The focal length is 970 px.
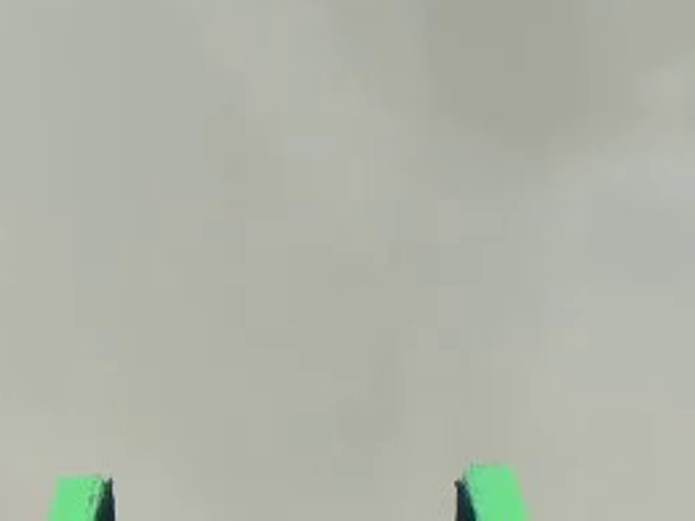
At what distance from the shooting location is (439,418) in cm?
38.6

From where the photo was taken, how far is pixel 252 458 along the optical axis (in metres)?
0.37

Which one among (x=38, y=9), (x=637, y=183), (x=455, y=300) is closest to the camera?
(x=455, y=300)

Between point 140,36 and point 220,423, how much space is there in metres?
0.22

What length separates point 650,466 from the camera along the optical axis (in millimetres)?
380

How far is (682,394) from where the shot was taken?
0.40m

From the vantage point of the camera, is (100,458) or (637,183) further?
(637,183)

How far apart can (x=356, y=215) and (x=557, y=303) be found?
0.319 ft

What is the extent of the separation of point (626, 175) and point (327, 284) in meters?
0.16

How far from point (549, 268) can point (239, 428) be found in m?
0.15

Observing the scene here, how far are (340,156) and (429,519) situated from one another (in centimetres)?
17.5

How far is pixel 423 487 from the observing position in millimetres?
370

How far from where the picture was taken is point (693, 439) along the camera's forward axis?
1.271 ft

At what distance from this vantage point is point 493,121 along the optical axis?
46.8 cm

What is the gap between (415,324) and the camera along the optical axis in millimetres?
407

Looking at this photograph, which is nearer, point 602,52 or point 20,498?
point 20,498

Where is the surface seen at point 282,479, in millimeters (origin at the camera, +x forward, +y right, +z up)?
(369, -25, -85)

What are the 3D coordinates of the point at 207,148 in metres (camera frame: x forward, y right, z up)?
(0.448, -0.065, 0.053)

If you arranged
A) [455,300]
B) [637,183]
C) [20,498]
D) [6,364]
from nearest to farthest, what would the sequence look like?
1. [20,498]
2. [6,364]
3. [455,300]
4. [637,183]

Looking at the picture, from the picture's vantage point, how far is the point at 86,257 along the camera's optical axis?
1.355ft

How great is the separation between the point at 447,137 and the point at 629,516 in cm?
19.6

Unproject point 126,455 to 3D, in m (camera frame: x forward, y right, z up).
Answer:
(0.368, -0.086, -0.077)

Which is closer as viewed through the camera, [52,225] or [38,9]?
[52,225]
